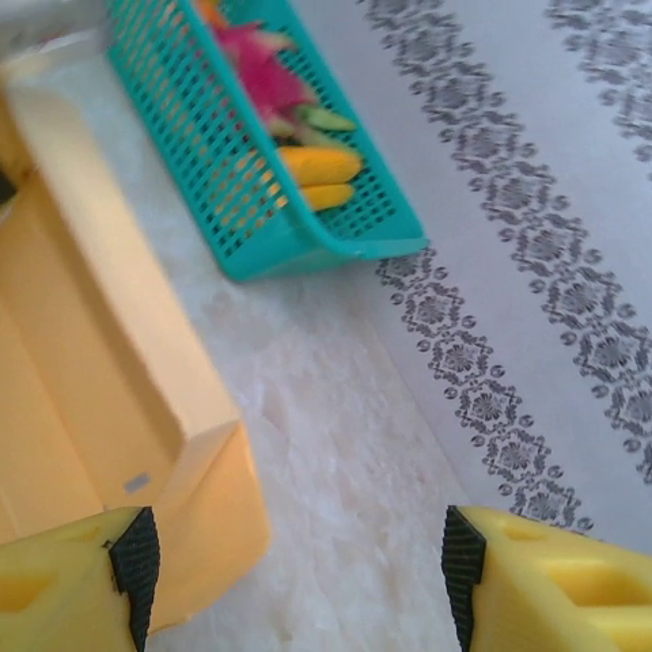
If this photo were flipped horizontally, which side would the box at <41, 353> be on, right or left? right
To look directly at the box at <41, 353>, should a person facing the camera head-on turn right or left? right
